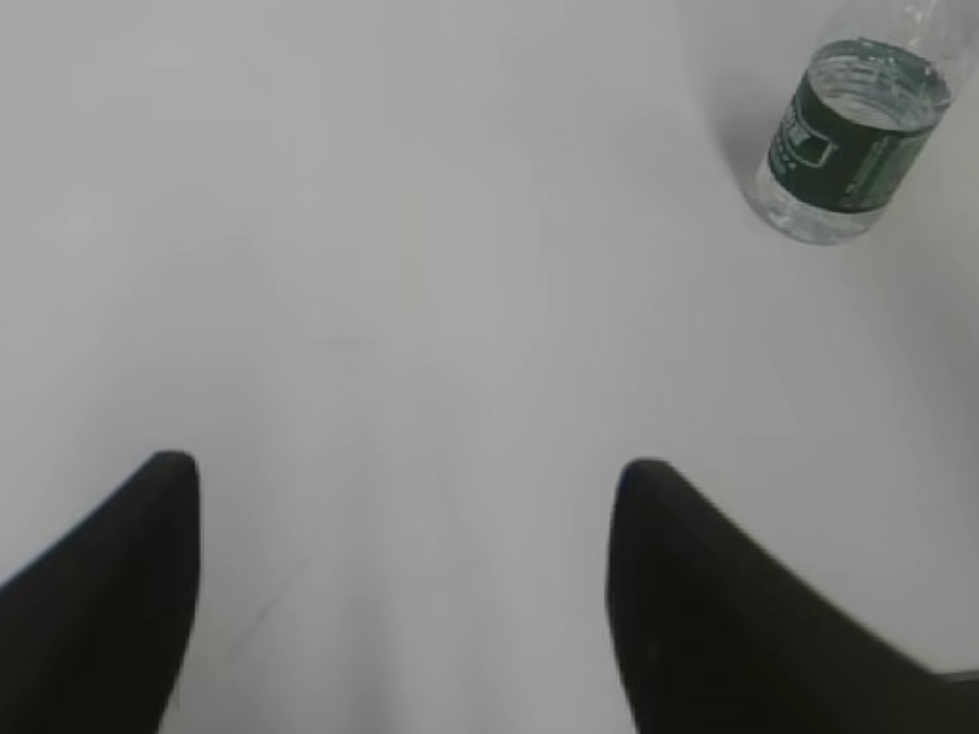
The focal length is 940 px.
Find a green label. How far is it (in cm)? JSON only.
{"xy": [838, 163], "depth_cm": 39.2}
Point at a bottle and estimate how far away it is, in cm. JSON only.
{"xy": [897, 54], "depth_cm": 35.8}
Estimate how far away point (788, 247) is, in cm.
43.5
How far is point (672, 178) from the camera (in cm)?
46.5
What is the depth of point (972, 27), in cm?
35.4
